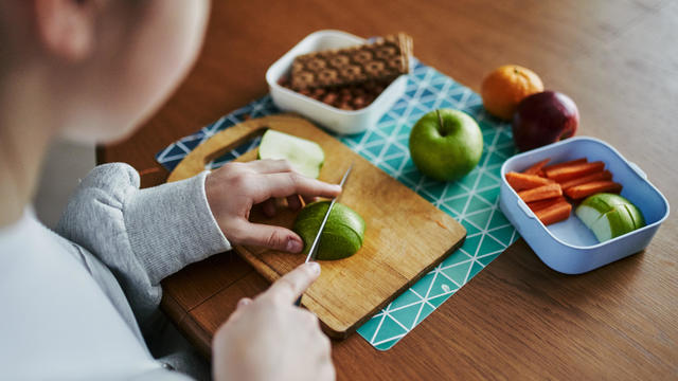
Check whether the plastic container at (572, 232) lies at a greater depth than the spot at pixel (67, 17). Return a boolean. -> true
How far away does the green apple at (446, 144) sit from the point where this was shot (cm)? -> 73.8 cm
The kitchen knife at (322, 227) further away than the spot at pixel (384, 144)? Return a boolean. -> false
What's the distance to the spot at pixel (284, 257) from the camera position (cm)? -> 68.3 cm
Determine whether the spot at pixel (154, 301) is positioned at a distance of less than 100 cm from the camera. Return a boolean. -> true
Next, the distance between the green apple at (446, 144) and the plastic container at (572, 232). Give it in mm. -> 154 mm
